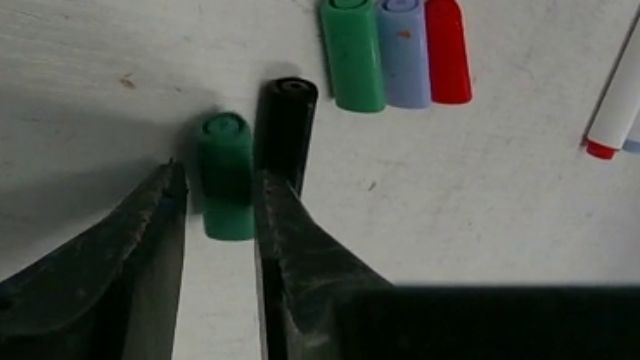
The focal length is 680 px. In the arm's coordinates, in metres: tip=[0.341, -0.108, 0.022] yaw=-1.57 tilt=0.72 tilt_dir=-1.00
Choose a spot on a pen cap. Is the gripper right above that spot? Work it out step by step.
Pen cap: at (450, 73)
Spot straight below the gripper: (213, 178)
Offset right in the image ≈ 0.075 m
Offset up in the image ≈ 0.005 m
Image right, in the arm's axes = (cos(yaw), sin(yaw)) = (cos(-1.57), sin(-1.57)) = (0.001, -1.000)
Image up, in the arm's axes = (-sin(yaw), cos(yaw)) = (1.000, 0.001)
Move = offset right × image right + offset up × image up = 0.075 × (0.001, -1.000) + 0.005 × (1.000, 0.001) = (0.005, -0.075) m
Goal = tip + move = (0.341, -0.108) + (0.005, -0.075) = (0.346, -0.183) m
Length of the move = √(0.005² + (-0.075)²) = 0.075 m
Lined up (within 0.02 m)? 0.075 ≥ 0.02, so no
